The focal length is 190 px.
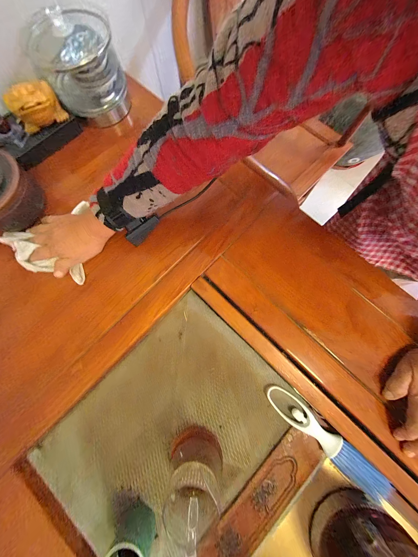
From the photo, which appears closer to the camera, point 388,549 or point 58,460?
point 388,549

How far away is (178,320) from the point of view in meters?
0.39

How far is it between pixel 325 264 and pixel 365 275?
0.252ft

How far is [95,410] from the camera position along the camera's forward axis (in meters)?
0.36

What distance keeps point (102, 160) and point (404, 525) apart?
0.87 metres

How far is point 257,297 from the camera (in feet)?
1.20

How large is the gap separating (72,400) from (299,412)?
39.4cm

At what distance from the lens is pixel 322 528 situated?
288 mm

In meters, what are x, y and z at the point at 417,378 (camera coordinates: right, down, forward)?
(0.332, 0.159, 0.310)

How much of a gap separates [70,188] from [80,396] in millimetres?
418

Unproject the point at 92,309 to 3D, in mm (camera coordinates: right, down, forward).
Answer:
(-218, 58, 364)

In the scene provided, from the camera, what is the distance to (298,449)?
338 millimetres

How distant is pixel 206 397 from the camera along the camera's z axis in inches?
14.31

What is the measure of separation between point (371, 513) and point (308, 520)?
0.10 m

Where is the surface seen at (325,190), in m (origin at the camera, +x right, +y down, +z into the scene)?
(0.782, -0.586, 1.298)

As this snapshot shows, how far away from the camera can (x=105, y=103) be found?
16.83 inches

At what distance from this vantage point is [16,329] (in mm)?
358

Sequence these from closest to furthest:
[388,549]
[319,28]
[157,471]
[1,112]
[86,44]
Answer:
[319,28] → [388,549] → [157,471] → [86,44] → [1,112]

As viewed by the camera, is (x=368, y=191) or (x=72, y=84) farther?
(x=368, y=191)

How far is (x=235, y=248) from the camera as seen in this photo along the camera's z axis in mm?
385

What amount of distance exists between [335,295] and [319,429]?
9.38 inches

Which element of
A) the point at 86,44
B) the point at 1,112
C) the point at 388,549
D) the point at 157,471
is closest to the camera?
the point at 388,549

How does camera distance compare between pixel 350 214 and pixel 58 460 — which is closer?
pixel 58 460
